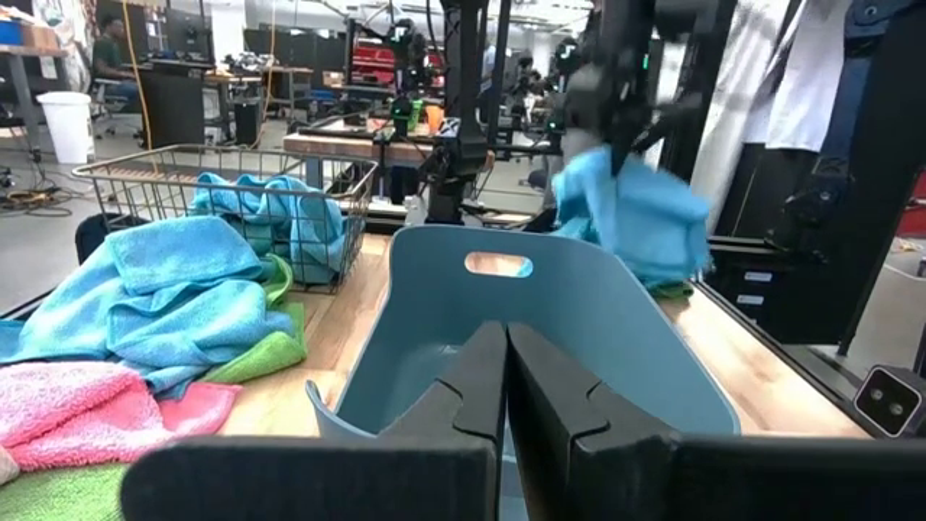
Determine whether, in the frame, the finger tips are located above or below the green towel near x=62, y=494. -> In the frame, the finger tips are above the green towel near x=62, y=494.
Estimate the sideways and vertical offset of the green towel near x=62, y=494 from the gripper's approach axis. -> To center the green towel near x=62, y=494 on the tool axis, the gripper moves 0.211 m to the left and 0.131 m down.
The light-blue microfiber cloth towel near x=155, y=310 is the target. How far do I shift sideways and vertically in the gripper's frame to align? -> You'd move 0.280 m to the left and 0.120 m down.
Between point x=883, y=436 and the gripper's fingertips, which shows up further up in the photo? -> In the photo, the gripper's fingertips appear further up.
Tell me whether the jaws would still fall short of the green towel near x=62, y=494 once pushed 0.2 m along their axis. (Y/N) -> N
